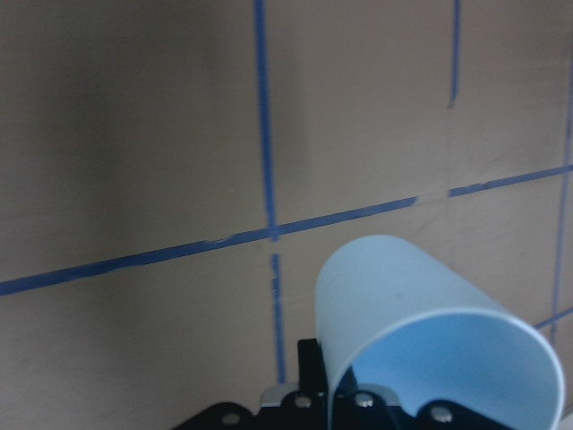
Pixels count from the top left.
Say which is more distant from the camera: pixel (510,403) or pixel (209,103). Pixel (209,103) sits farther back.
Report the point-to-point distance between pixel (220,82) and pixel (536,137). Use cm. A rough figure will do. Just about 46cm.
Measured from the camera, is pixel (249,138) farther than pixel (349,262)? Yep.
From where the camera sits, does pixel (536,137) lie nearer than pixel (285,25)? Nope.
